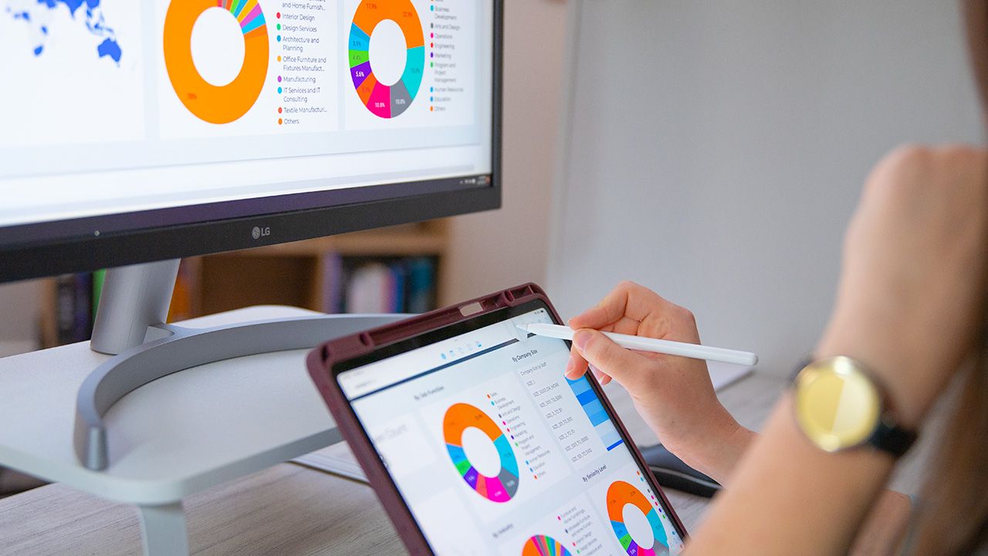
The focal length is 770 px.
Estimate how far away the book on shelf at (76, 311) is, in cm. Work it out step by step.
Opposite edges: (78, 273), (78, 341)
Physical size ≈ 17.4 cm
Size in the image = 341 - 273 = 68 px
Distance = focal length * physical size / size in the image = 770 * 17.4 / 68 = 197.0 cm
